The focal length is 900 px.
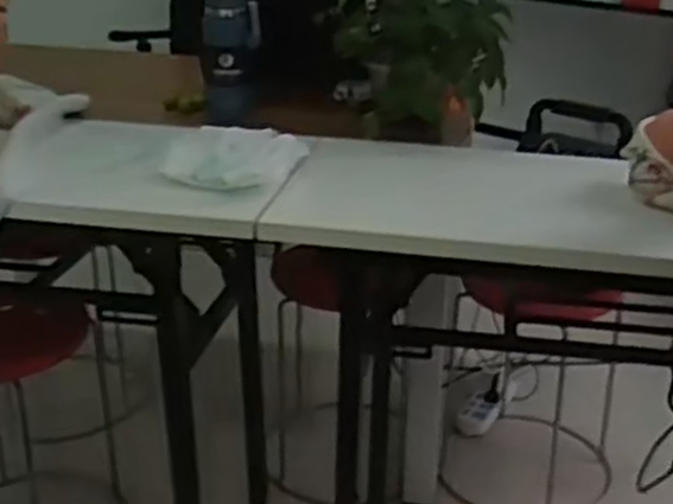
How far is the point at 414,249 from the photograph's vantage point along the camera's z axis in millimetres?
1170

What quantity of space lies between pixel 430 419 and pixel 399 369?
0.119 metres

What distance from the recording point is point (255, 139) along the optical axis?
140.2 centimetres

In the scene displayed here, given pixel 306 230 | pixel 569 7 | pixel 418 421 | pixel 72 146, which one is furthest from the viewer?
pixel 569 7

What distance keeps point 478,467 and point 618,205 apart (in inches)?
39.95

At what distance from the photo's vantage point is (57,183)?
49.26 inches

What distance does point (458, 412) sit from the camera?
2.181 metres

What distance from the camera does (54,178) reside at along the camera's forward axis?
49.58 inches

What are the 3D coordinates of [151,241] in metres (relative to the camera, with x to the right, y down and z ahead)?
(-0.252, -0.014, 1.237)

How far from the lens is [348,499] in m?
1.327

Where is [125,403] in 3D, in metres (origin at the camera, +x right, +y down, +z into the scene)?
(-0.511, 0.368, 2.195)

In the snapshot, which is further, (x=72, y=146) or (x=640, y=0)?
(x=640, y=0)

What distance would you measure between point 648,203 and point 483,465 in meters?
1.018

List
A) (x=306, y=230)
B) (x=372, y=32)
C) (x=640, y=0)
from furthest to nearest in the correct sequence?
(x=640, y=0), (x=372, y=32), (x=306, y=230)

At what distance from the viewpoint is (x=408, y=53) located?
4.669ft

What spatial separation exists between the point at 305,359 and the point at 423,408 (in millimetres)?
449

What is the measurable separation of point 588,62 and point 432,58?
1.047 meters

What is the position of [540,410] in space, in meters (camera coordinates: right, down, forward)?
(0.485, 0.378, 2.107)

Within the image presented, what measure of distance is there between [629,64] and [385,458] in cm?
122.6

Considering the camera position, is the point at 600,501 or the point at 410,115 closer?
the point at 410,115

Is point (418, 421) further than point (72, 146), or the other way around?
point (418, 421)

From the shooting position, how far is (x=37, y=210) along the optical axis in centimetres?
122.9

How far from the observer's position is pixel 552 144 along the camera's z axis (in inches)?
67.95
